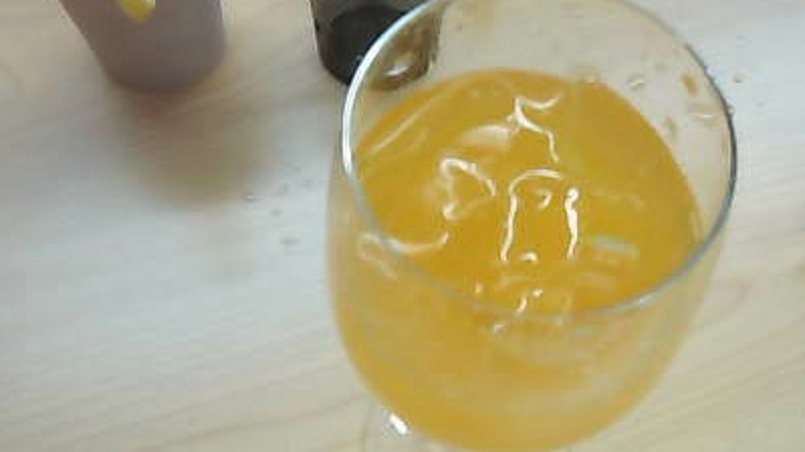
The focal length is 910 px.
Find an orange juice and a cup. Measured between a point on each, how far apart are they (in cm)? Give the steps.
Orange juice: pixel (533, 204), depth ≈ 18.0 cm
Cup: pixel (166, 51), depth ≈ 35.7 cm
Gap across the image ≈ 15.4 cm
Depth gap = 35.7 − 18.0 = 17.7 cm
Straight-line distance = √(gap across the image² + depth gap²) = √(15.4² + 17.7²) = 23.5 cm
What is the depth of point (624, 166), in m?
0.177
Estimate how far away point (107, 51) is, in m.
0.359
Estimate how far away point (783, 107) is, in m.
0.396
